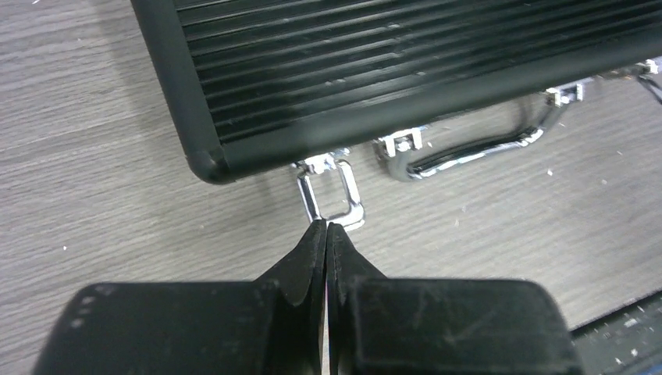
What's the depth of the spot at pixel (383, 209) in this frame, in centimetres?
20.8 cm.
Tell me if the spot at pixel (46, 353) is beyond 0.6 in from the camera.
Yes.
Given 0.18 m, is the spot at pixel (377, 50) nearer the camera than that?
Yes.
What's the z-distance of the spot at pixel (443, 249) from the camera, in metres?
0.222 m.
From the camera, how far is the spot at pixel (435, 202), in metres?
0.215 m.
